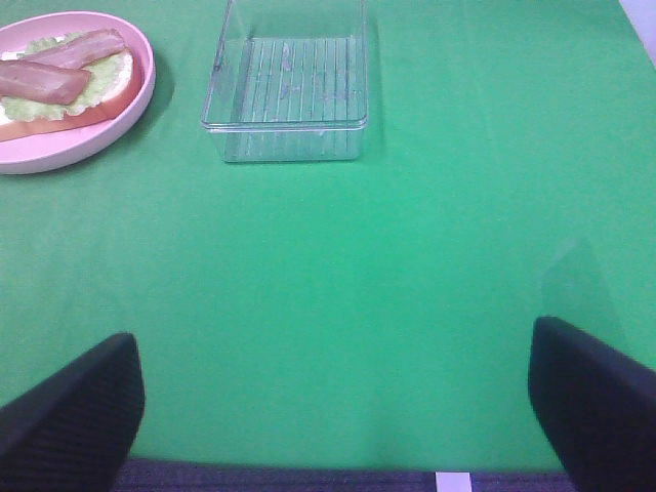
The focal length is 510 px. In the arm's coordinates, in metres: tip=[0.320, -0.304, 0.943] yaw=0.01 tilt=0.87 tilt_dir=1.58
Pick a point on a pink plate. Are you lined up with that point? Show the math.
Pink plate: pixel (51, 151)
Going straight down, the gripper lands at: (318, 453)
Gap right in the picture: about -0.233 m
Gap up in the picture: about 0.249 m
Picture right, in the arm's axes = (cos(yaw), sin(yaw)) = (cos(0.01), sin(0.01)) = (1.000, 0.010)
Picture up, in the arm's axes = (-sin(yaw), cos(yaw)) = (-0.010, 1.000)
Move = gap right * picture right + gap up * picture up = -0.233 * (1.000, 0.010) + 0.249 * (-0.010, 1.000) = (-0.235, 0.247) m
New position = tip + move = (0.320, -0.304) + (-0.235, 0.247) = (0.085, -0.057) m
Distance to move = sqrt((-0.235)^2 + 0.247^2) = 0.341 m
Lined up (within 0.02 m)? 0.341 >= 0.02, so no
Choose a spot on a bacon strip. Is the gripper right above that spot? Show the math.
Bacon strip: pixel (48, 84)
Going straight down, the gripper lands at: (318, 453)
Gap right in the picture: about -0.239 m
Gap up in the picture: about 0.305 m
Picture right, in the arm's axes = (cos(yaw), sin(yaw)) = (cos(0.01), sin(0.01)) = (1.000, 0.010)
Picture up, in the arm's axes = (-sin(yaw), cos(yaw)) = (-0.010, 1.000)
Move = gap right * picture right + gap up * picture up = -0.239 * (1.000, 0.010) + 0.305 * (-0.010, 1.000) = (-0.242, 0.303) m
New position = tip + move = (0.320, -0.304) + (-0.242, 0.303) = (0.078, -0.001) m
Distance to move = sqrt((-0.242)^2 + 0.303^2) = 0.388 m
Lined up (within 0.02 m)? 0.388 >= 0.02, so no
